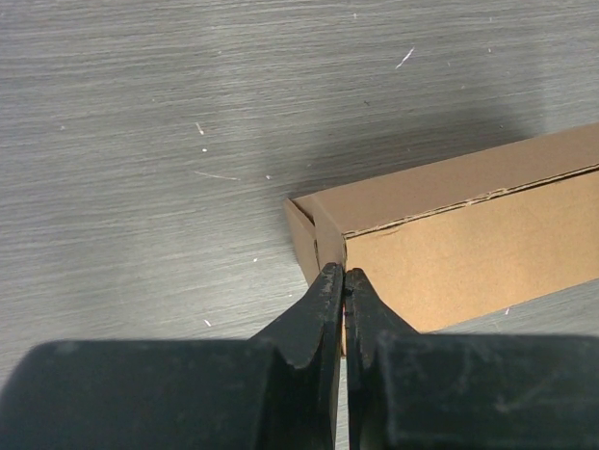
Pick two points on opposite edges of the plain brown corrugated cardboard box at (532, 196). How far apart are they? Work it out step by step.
True size ≈ 8.3 cm
Endpoints: (519, 142), (555, 290)
Size in pixels = sqrt((555 - 519)^2 + (290 - 142)^2) = 152 px
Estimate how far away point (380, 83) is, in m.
0.366
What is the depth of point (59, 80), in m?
0.312
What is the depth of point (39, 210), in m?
0.322
